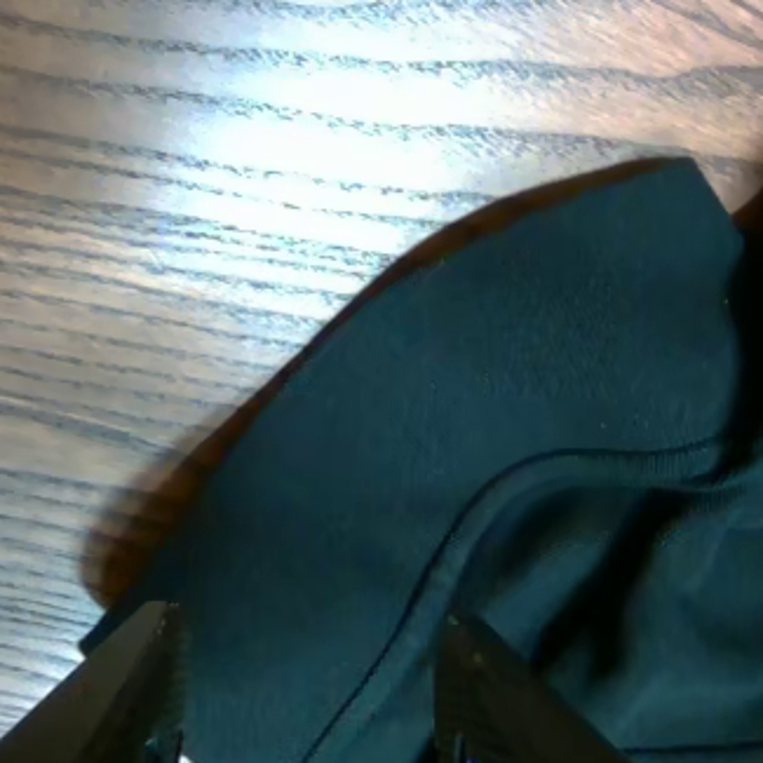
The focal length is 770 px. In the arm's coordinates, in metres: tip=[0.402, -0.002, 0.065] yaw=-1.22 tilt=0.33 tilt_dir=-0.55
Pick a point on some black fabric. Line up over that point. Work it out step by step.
Black fabric: pixel (660, 440)
Where the gripper would land: (228, 454)
Gap right in the image ≈ 0.099 m
Gap up in the image ≈ -0.002 m
Image right, in the arm's axes = (cos(yaw), sin(yaw)) = (cos(-1.22), sin(-1.22)) = (0.344, -0.939)
Image up, in the arm's axes = (-sin(yaw), cos(yaw)) = (0.939, 0.344)
Move = gap right × image right + gap up × image up = 0.099 × (0.344, -0.939) + (-0.002) × (0.939, 0.344) = (0.032, -0.094) m
Goal = tip + move = (0.402, -0.002) + (0.032, -0.094) = (0.434, -0.096) m
Distance to move = √(0.032² + (-0.094)²) = 0.099 m
Already lined up (within 0.02 m)? 0.099 ≥ 0.02, so no
